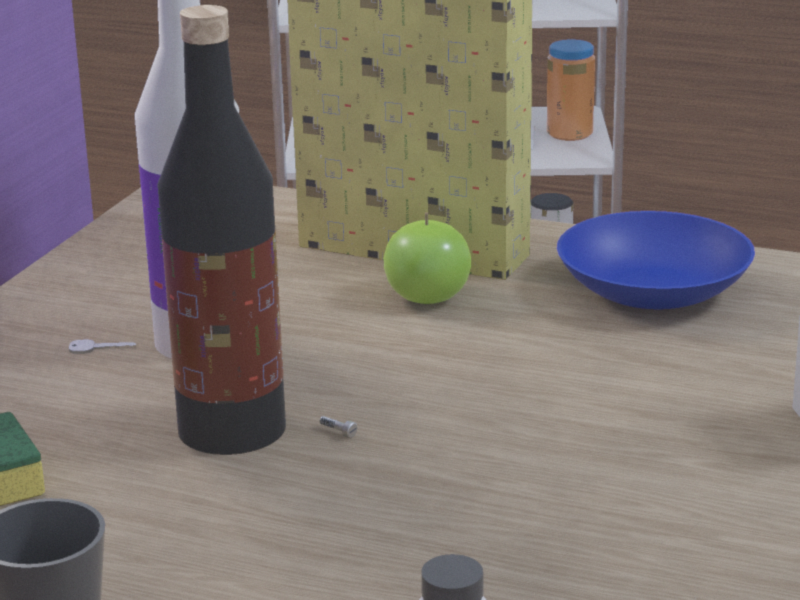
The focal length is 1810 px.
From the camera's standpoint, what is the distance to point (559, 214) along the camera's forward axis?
10.092 ft

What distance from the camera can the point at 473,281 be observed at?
149.2cm

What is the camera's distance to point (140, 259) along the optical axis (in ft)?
5.080

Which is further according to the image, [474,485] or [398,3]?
[398,3]

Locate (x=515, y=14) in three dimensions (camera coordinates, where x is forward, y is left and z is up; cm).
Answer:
(141.5, -9.0, 22.4)

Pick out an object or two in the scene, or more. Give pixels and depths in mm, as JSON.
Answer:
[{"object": "bowl", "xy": [655, 257], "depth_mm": 1509}, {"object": "key", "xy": [91, 346], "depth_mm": 1389}]

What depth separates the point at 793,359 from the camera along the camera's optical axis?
53.18 inches

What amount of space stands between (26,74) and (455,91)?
44.7 cm

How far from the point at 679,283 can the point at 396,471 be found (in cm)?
36.8

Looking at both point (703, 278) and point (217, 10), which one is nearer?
point (217, 10)

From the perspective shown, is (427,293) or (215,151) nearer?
(215,151)

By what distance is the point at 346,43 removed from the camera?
1.467 meters

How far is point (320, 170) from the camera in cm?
152.5

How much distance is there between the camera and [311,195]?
153.9 centimetres

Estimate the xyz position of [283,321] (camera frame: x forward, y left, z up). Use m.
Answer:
(1.430, 0.092, -0.017)

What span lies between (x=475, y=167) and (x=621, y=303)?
16.3cm

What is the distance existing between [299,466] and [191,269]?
15.4 centimetres

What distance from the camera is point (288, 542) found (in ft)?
3.725
